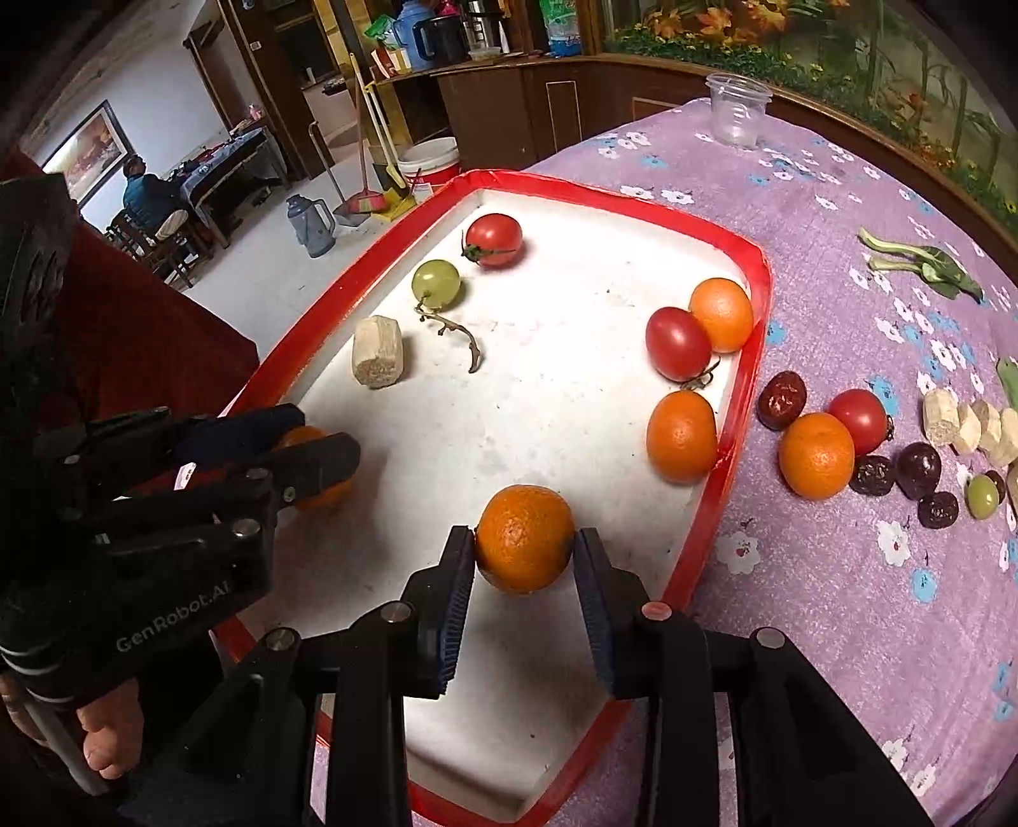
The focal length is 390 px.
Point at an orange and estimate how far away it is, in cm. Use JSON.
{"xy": [525, 529], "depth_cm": 11.3}
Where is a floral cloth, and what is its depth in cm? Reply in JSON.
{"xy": [828, 584], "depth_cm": 11.8}
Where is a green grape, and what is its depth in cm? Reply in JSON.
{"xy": [436, 280], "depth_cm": 18.5}
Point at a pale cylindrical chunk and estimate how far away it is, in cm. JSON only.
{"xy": [376, 357], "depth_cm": 16.5}
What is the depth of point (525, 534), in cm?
11.3
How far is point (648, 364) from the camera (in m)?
0.17
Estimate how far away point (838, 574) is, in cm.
11.8
